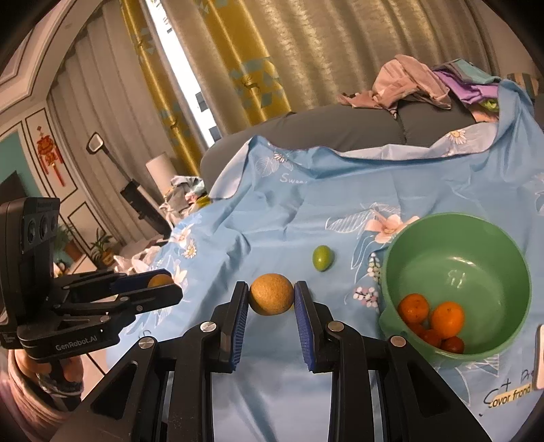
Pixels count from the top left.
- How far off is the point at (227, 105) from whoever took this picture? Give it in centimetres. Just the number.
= 98.8
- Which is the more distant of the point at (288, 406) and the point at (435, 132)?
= point at (435, 132)
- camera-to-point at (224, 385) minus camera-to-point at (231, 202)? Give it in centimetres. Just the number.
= -44.6
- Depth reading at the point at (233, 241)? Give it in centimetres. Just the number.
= 45.4
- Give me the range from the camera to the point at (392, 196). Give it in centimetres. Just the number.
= 40.7
